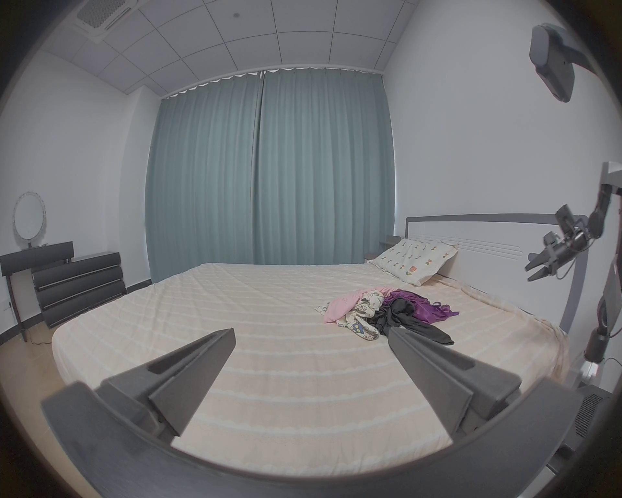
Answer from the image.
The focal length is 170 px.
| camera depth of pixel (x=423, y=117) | 42 inches |
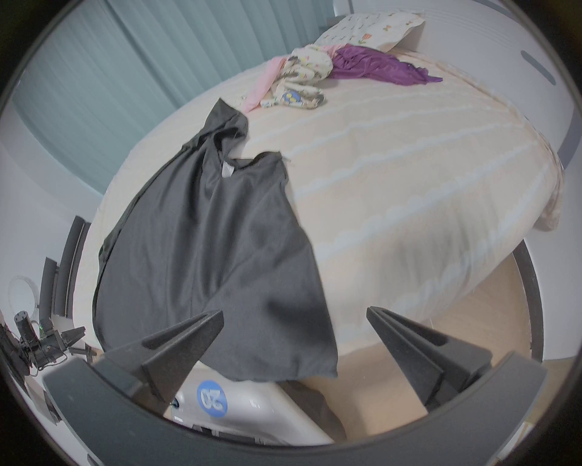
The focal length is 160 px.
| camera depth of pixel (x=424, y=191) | 5 inches |
